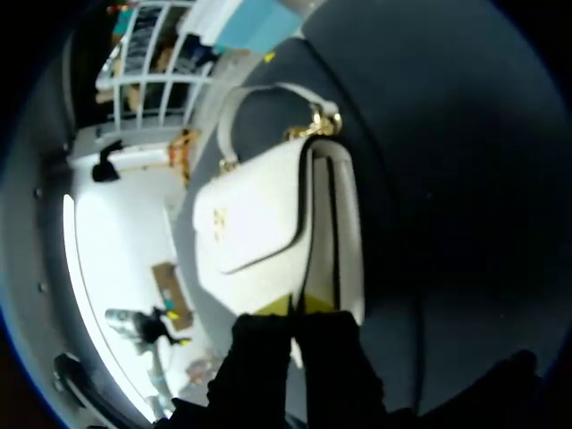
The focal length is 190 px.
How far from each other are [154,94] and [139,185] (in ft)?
6.156

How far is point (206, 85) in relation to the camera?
214.3 centimetres

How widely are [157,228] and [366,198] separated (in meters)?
3.051

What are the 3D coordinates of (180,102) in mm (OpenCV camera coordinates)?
(-2195, -2301, 2630)

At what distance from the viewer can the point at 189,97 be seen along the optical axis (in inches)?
93.40

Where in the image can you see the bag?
(269, 224)

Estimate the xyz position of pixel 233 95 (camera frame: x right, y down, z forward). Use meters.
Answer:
(-0.077, -0.160, 0.193)

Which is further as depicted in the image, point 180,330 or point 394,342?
point 180,330

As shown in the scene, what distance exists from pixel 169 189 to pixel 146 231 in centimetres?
79.8

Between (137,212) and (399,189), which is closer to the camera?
(399,189)

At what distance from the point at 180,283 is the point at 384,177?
2619 millimetres

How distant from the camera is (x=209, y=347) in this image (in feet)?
7.716

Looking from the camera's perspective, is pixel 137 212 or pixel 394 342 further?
pixel 137 212

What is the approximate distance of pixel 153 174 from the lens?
2396 mm

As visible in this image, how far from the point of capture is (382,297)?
117mm

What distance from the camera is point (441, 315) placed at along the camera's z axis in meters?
0.084

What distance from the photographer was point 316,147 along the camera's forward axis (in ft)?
0.350

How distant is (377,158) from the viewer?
10.6 centimetres
